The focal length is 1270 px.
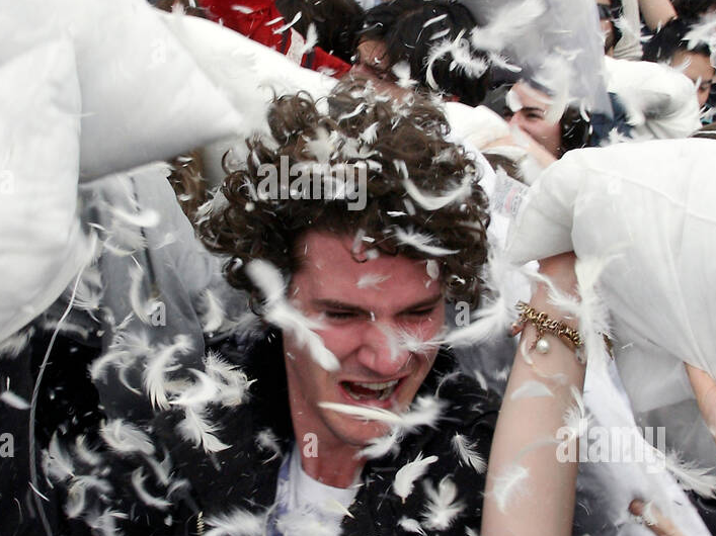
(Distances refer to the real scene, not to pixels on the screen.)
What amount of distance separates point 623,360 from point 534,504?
0.66 ft

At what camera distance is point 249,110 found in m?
1.86

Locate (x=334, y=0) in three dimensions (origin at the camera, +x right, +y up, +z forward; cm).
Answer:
(-5, 56, 262)

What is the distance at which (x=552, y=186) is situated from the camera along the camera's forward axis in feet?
4.80

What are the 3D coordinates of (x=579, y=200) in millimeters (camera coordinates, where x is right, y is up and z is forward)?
(247, 75, 1423)

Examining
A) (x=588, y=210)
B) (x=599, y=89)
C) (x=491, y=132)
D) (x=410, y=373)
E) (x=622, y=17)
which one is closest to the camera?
(x=588, y=210)

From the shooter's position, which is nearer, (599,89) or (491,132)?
(491,132)

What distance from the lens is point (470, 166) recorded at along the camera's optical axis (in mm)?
1752

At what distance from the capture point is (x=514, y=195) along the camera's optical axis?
1930 mm

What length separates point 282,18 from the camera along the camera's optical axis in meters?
2.55

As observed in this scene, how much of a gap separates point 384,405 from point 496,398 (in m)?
0.17

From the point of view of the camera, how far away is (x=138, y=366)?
5.84ft

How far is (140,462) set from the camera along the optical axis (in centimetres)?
177

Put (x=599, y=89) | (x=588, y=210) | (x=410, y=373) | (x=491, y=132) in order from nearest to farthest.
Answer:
1. (x=588, y=210)
2. (x=410, y=373)
3. (x=491, y=132)
4. (x=599, y=89)

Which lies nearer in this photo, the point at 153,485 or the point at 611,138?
the point at 153,485

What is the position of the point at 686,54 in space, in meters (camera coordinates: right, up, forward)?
(0.81, 0.53, 3.17)

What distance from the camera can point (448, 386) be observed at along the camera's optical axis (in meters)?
1.76

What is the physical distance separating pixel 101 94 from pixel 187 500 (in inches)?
23.4

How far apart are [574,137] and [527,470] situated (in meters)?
1.13

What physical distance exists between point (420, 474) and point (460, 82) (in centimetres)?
86

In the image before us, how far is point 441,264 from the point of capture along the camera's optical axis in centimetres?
169

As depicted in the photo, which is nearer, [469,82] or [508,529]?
[508,529]

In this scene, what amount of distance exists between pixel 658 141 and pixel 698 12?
2181 millimetres
